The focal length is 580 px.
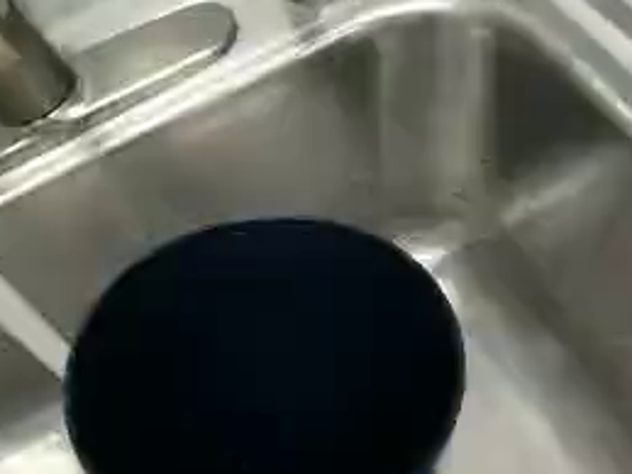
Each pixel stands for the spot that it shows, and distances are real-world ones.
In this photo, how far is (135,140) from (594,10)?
0.268m

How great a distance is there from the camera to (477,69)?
39.3 centimetres

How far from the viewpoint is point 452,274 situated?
491 millimetres

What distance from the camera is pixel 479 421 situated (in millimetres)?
428

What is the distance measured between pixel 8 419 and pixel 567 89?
460mm

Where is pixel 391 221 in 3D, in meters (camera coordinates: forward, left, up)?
(0.489, -0.060, 0.010)

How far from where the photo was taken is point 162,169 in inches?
15.30

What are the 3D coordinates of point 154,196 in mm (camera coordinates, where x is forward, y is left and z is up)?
(395, 107, 25)

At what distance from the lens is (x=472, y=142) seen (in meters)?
0.427

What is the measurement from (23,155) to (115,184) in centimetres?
5.7

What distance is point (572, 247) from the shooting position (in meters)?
0.385

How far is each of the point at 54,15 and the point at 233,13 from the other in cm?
12.8

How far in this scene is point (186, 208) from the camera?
1.347 ft

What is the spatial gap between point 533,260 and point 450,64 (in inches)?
5.66

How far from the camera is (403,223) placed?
490 mm

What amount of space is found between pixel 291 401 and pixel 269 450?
19 mm

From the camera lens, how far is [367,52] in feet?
1.307

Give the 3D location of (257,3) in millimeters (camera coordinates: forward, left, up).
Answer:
(412, 39, 143)

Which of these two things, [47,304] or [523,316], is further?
[523,316]
